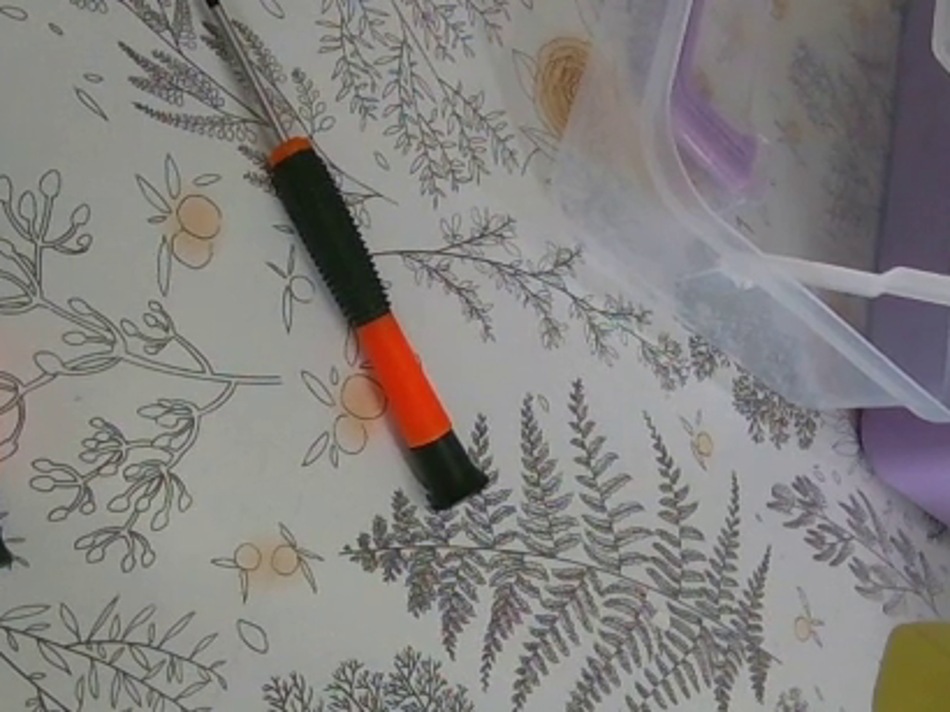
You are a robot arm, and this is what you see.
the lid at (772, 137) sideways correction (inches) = right 5.3
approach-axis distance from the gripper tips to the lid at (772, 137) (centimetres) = 27.1
